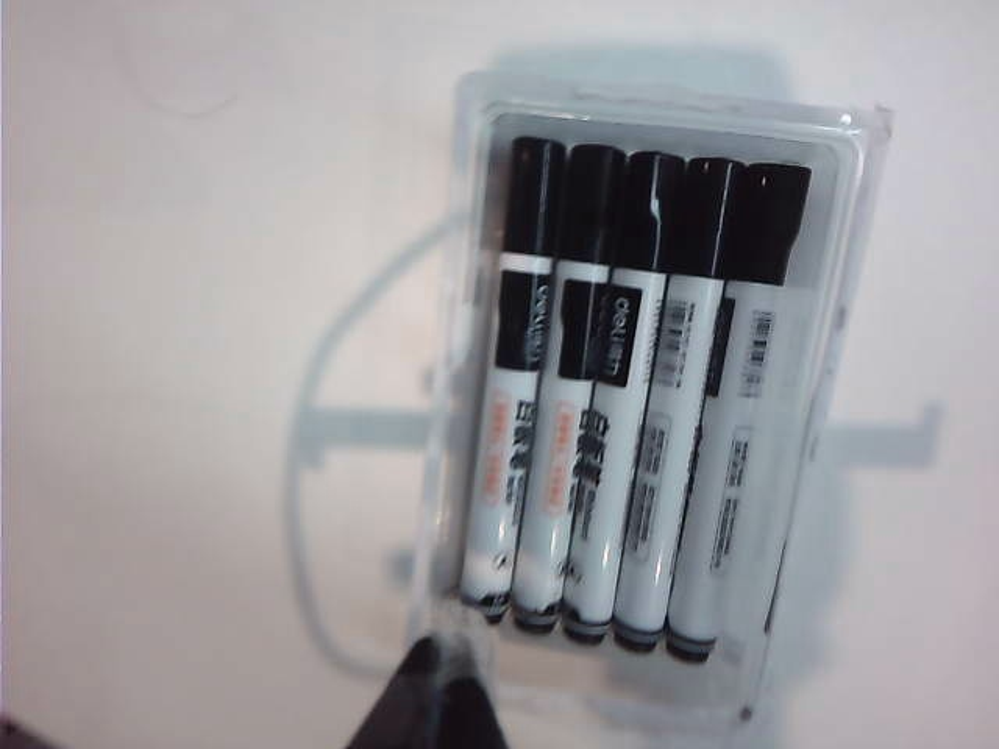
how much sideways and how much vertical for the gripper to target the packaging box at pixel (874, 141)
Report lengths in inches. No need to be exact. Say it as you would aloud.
right four inches / up one inch
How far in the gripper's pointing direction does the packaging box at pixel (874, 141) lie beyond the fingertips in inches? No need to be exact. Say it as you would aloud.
six inches
